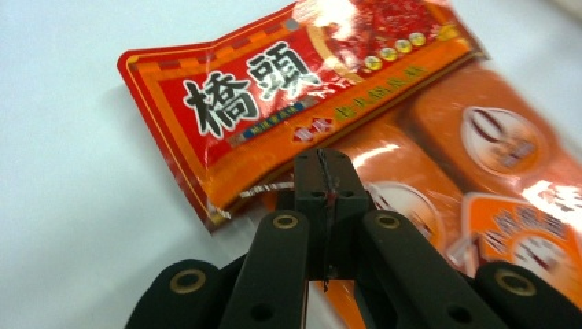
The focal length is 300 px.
Prompt: Can you tell how far the surface at (56, 180) is from the camera (centimetres)? Number only.
Response: 13.2

Prompt: I'm checking: the surface at (4, 232) further than 5 cm from the camera? Write 1 for yes and 0 for no.
Response: 1

Prompt: How far is the surface at (239, 66) to the surface at (56, 180) (centimetres)? Number only.
Response: 9.8

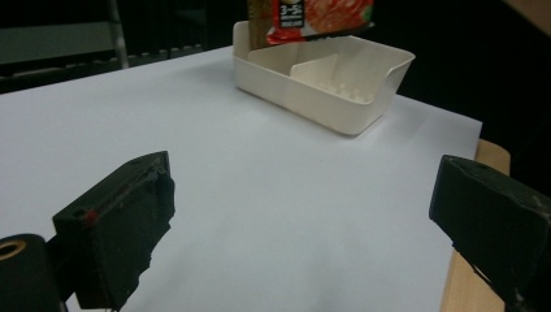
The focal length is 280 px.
Prompt: Can you tell how far the surface at (125, 152) is from the camera (centimetres)? Number only.
Response: 28.4

Prompt: I'm checking: the surface at (369, 217) further than 10 cm from the camera? Write 1 for yes and 0 for no.
Response: 1

Prompt: How far is the surface at (369, 217) to the surface at (218, 169) (centimetres)? Number only.
Response: 14.9

